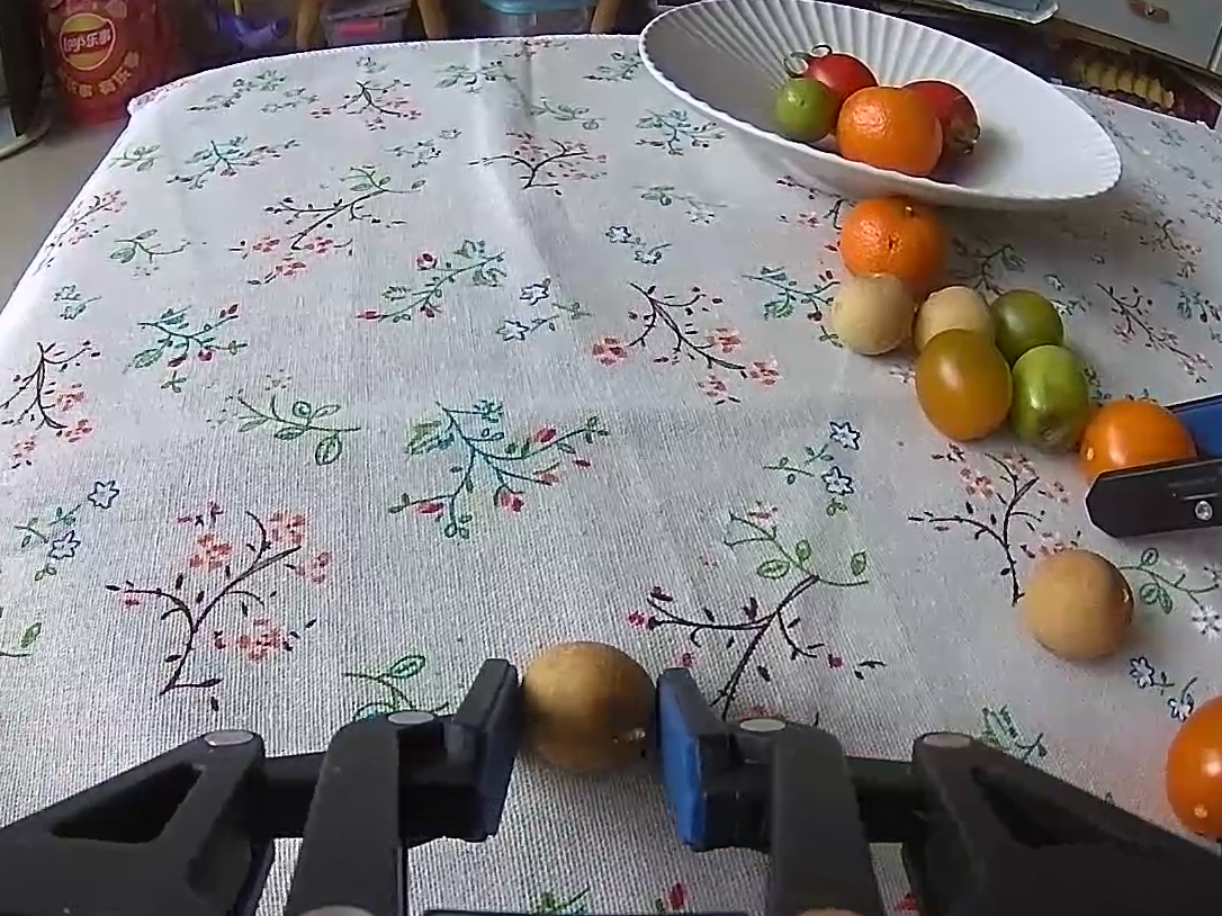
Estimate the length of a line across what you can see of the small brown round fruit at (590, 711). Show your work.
Real span ≈ 2.4 cm
Edges: (585, 642), (596, 773)
Span in pixels = √((596 - 585)² + (773 - 642)²) = 131 px
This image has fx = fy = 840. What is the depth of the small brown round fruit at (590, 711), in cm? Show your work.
Distance = focal length × real span / span in pixels = 840 × 2.4 / 131 = 15.4 cm
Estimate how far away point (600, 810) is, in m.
0.151
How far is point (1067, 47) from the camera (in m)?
1.201
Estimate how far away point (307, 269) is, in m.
0.262
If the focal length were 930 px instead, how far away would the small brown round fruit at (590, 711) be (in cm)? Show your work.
Distance = focal length × real span / span in pixels = 930 × 2.4 / 131 = 17.0 cm
